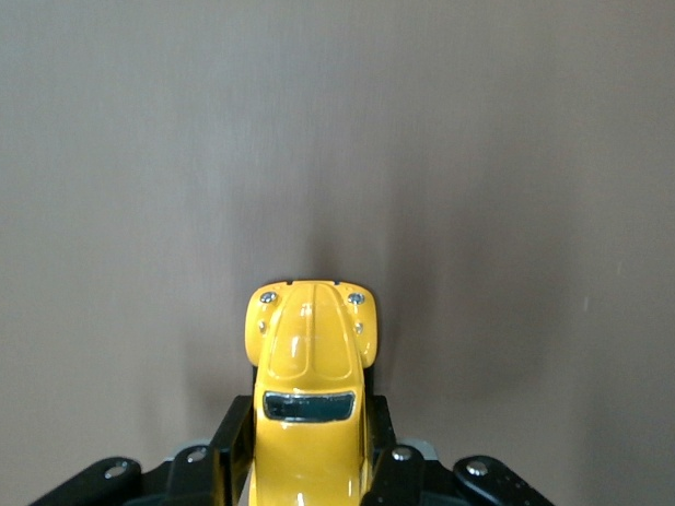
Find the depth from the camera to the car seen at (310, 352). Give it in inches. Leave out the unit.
5.5
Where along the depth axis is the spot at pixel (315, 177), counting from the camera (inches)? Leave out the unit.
6.4
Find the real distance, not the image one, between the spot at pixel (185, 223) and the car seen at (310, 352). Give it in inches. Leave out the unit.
2.8
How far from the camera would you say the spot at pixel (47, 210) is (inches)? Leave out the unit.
6.4
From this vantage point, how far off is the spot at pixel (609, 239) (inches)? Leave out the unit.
6.5
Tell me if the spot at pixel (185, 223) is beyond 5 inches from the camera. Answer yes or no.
Yes.
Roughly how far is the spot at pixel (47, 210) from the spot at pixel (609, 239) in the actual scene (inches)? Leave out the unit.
8.7
